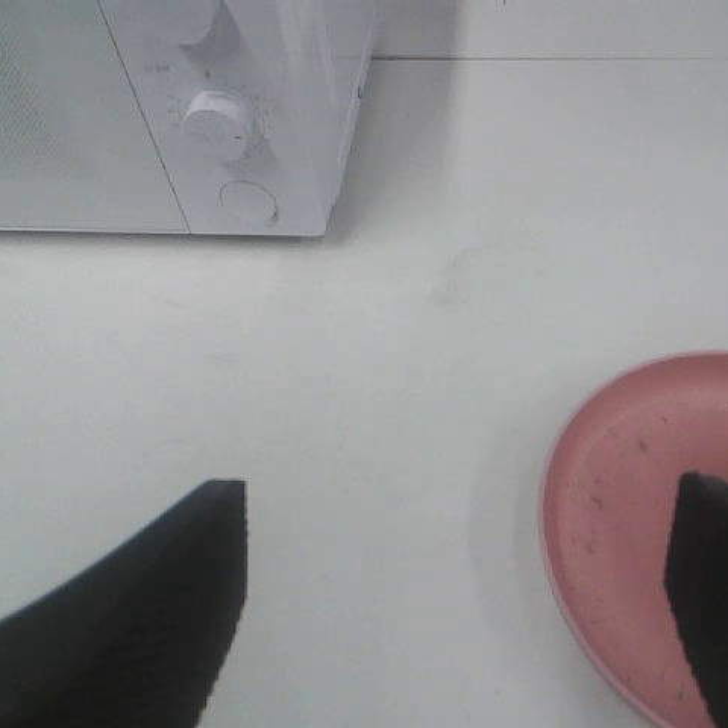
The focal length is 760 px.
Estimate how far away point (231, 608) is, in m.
0.111
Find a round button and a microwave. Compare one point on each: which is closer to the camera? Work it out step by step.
Round button: at (251, 203), depth ≈ 48.9 cm
Microwave: at (190, 117), depth ≈ 42.0 cm
Depths: 42.0 < 48.9
Closer to the camera: microwave
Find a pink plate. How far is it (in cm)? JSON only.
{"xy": [692, 410], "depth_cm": 42.8}
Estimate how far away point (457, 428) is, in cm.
43.3
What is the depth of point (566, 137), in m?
0.600
